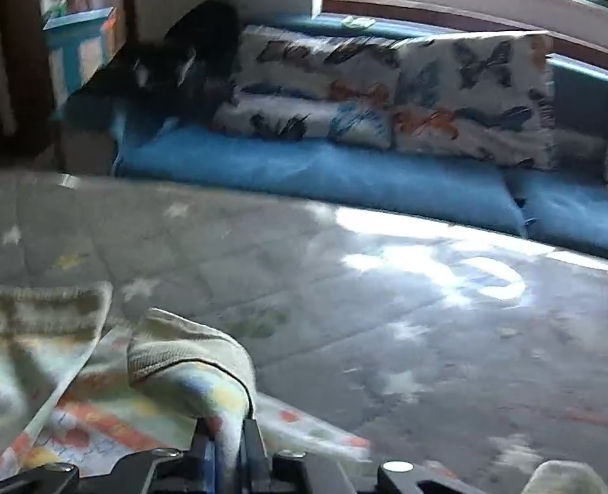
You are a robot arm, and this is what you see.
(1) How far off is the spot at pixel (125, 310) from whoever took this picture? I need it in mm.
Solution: roughly 293 mm
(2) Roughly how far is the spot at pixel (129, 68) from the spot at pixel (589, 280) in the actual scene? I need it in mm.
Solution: roughly 1361 mm
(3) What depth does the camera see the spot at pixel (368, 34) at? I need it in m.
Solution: roughly 1.687 m
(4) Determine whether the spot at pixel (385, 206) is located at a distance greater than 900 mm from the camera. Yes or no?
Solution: yes
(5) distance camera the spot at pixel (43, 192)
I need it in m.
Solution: roughly 0.446 m
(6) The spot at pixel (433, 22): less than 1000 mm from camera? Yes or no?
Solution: no
